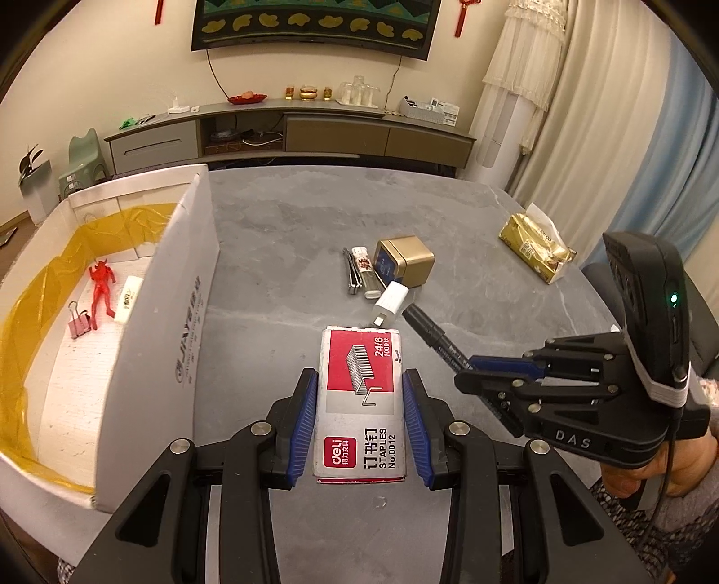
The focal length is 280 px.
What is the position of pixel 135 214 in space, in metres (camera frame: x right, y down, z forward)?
(-0.268, -0.107, 0.238)

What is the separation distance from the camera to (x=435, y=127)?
54.77 inches

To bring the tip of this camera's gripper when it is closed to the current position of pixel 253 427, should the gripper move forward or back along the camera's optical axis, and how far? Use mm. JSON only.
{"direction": "back", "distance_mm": 53}

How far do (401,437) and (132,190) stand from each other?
34.8 centimetres

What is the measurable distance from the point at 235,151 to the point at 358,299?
1.451m

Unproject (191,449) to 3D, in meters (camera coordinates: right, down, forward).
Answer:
(-0.051, 0.044, 0.064)

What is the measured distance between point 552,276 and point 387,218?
296mm

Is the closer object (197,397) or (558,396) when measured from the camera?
(558,396)

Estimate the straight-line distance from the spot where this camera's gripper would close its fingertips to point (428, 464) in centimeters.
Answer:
6.6

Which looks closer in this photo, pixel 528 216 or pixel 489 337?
pixel 489 337

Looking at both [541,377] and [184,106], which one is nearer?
[541,377]

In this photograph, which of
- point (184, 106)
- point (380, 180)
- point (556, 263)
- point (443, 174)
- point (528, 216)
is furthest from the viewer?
point (443, 174)

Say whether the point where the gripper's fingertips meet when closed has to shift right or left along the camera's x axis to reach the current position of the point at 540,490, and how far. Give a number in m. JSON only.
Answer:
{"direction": "right", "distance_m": 0.047}

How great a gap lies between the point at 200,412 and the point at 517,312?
384mm

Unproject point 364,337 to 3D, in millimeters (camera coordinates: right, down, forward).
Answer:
(3, 16, 125)

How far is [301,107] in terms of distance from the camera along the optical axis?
1.160 meters

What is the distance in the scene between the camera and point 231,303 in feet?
0.886

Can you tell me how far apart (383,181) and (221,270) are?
1.232ft

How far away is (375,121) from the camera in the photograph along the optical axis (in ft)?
4.203

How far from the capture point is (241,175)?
47.0cm

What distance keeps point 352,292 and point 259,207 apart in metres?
0.225

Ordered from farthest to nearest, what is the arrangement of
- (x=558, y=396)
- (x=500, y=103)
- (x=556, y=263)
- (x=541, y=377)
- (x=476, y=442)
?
1. (x=500, y=103)
2. (x=556, y=263)
3. (x=541, y=377)
4. (x=558, y=396)
5. (x=476, y=442)

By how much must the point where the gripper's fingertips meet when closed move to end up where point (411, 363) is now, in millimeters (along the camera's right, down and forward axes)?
(52, 23, 128)

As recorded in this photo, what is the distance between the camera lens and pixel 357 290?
304 millimetres

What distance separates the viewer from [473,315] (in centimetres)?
31.3

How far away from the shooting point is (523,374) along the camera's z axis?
148 millimetres

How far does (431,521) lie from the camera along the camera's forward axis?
0.524 feet
